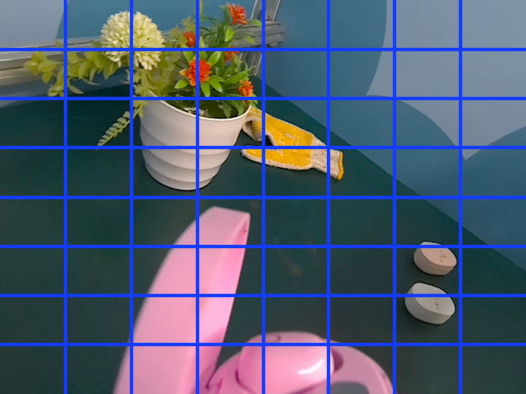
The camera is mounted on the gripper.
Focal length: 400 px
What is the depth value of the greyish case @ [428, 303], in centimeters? 48.4 centimetres.
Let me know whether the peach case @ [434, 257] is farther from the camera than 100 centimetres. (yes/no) No.
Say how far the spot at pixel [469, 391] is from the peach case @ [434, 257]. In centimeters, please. 16.5 centimetres.
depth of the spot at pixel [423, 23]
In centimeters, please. 65.4 centimetres.
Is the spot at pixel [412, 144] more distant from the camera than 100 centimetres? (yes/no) No.
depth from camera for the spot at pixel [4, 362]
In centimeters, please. 32.5 centimetres.
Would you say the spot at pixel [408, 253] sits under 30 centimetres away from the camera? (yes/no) No.
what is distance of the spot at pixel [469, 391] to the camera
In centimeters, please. 44.2 centimetres.
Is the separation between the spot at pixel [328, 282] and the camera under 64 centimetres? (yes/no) Yes.
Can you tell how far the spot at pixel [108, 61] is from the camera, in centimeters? 43.4 centimetres.
